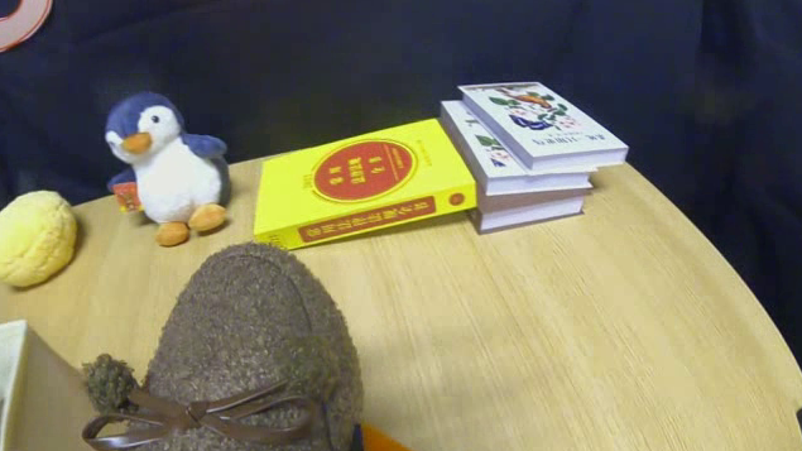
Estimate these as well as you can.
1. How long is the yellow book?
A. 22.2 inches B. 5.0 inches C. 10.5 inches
C.
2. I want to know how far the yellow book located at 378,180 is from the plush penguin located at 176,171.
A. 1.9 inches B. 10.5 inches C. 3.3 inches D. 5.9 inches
B.
